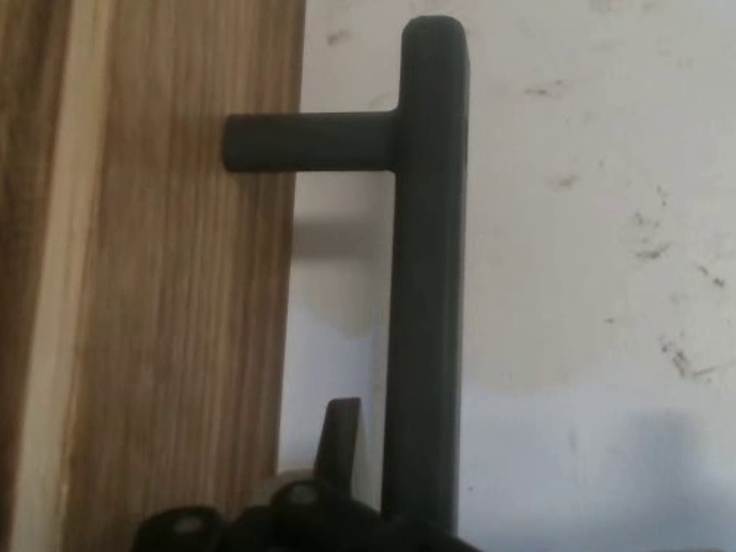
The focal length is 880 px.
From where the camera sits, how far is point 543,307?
0.814ft

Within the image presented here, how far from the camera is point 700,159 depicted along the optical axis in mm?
246

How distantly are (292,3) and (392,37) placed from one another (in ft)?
0.104

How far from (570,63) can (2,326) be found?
0.596 ft

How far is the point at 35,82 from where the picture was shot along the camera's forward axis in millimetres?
145

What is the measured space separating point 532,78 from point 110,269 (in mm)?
151

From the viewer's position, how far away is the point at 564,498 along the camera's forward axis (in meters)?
0.238

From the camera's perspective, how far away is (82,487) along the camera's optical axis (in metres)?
0.150

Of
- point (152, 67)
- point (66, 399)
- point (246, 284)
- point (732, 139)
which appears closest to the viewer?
point (66, 399)

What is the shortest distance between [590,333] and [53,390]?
150mm

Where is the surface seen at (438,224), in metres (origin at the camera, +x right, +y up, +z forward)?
(0.015, 0.011, 0.188)

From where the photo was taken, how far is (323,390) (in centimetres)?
25.7

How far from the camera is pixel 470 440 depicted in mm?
246

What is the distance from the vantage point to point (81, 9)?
153mm

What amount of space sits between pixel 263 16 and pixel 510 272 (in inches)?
3.86

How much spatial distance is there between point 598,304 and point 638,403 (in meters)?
0.029

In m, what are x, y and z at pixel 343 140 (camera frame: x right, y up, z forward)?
(-0.006, 0.031, 0.202)

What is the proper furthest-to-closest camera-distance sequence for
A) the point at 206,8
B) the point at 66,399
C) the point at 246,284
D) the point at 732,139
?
the point at 732,139, the point at 246,284, the point at 206,8, the point at 66,399

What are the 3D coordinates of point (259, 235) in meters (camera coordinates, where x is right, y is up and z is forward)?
(-0.029, 0.011, 0.234)

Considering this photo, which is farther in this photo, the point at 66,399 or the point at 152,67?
the point at 152,67

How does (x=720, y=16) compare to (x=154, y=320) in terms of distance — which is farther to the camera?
(x=720, y=16)

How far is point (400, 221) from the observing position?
0.191 m

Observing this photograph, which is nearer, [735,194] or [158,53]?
[158,53]
